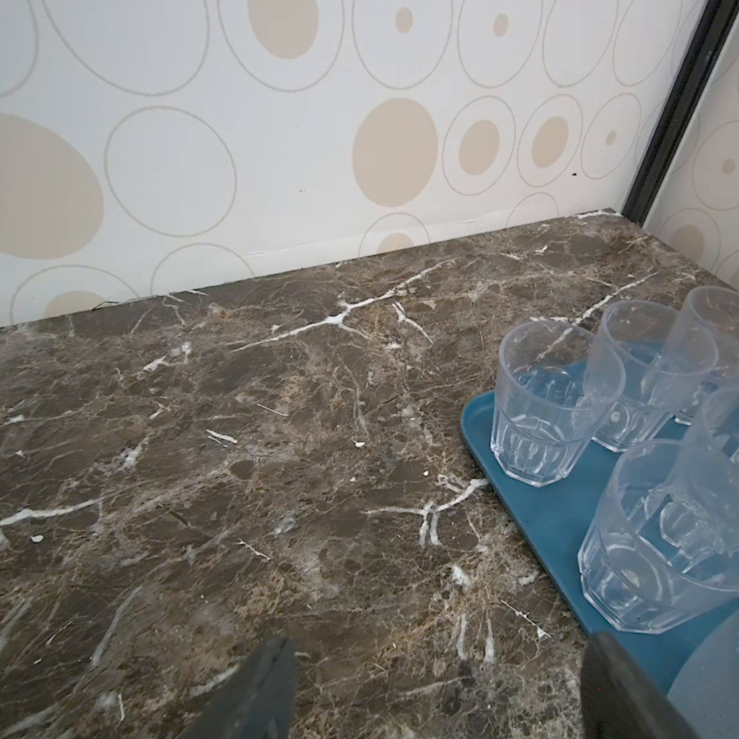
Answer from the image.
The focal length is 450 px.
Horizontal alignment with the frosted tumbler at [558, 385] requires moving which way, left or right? right
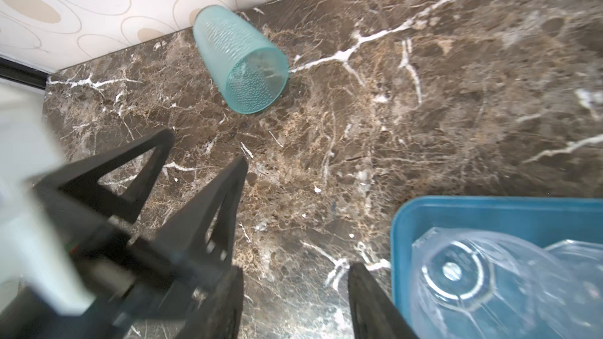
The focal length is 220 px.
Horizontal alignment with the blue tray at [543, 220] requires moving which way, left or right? right
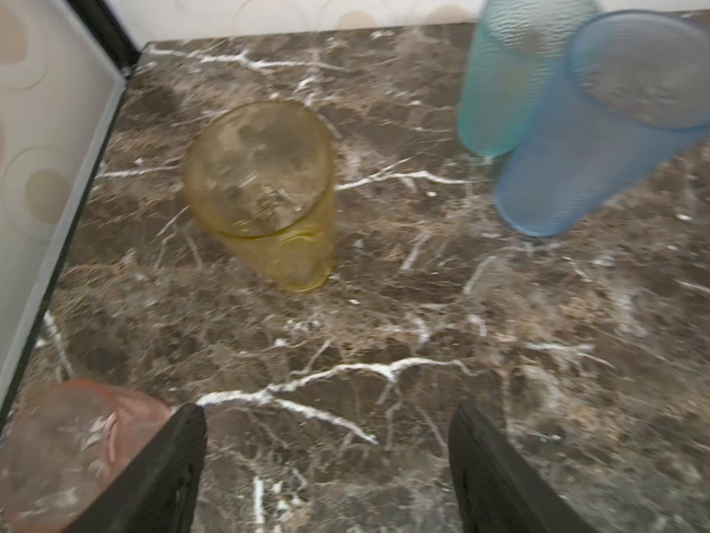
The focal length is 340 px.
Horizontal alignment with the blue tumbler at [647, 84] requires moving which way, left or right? right
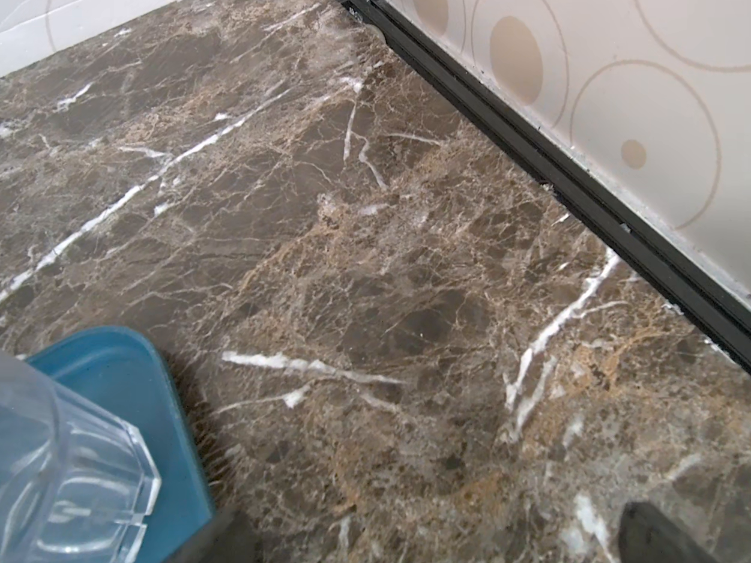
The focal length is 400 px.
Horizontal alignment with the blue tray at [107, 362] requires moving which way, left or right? left
